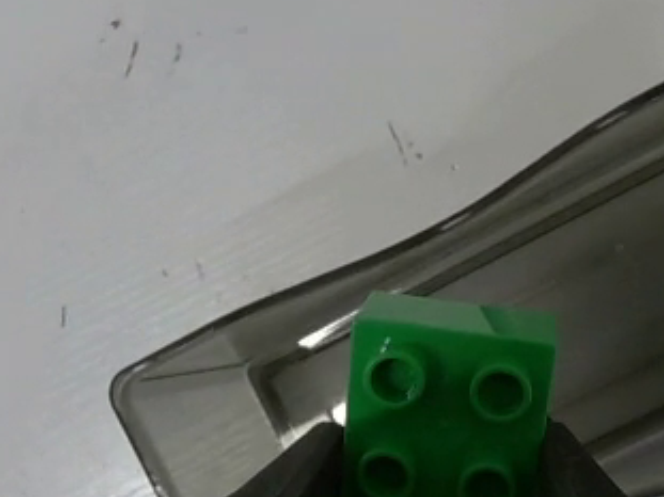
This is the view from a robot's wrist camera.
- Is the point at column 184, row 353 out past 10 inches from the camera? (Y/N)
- N
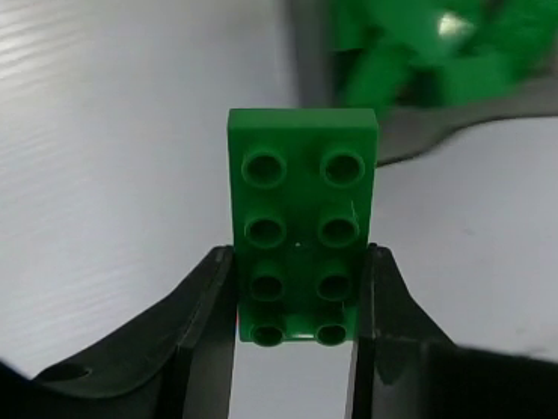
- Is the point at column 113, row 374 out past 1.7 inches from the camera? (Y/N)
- Y
